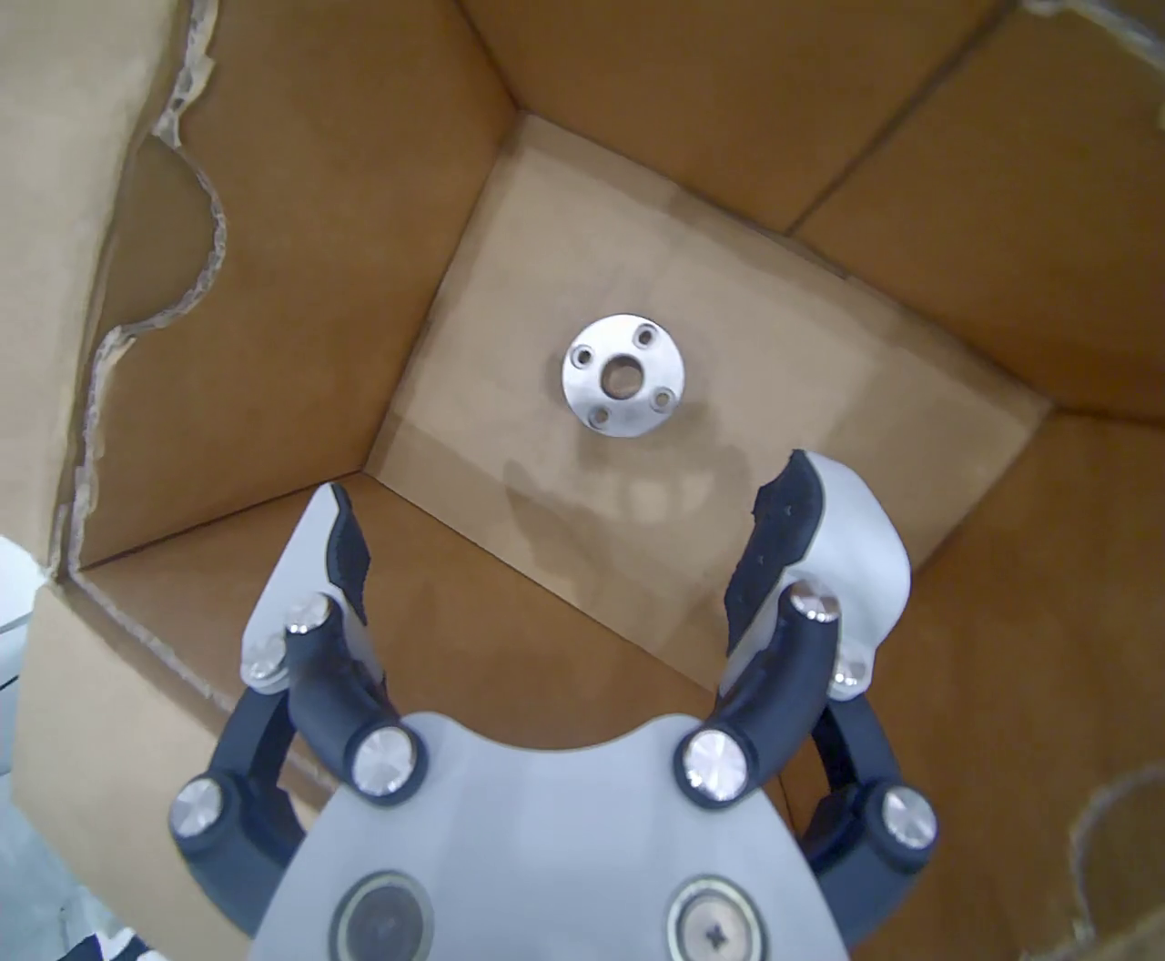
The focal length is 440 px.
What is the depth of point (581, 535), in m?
0.244
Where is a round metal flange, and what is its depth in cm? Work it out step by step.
Location: (624, 365)
Opposite edges: (574, 411), (672, 340)
Size in pixels = sqrt((672 - 574)^2 + (411 - 340)^2) = 121 px
Real size ≈ 5.8 cm
Depth = focal length * real size / size in pixels = 440 * 5.8 / 121 = 21.1 cm
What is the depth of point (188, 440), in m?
0.147
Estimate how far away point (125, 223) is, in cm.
9.8
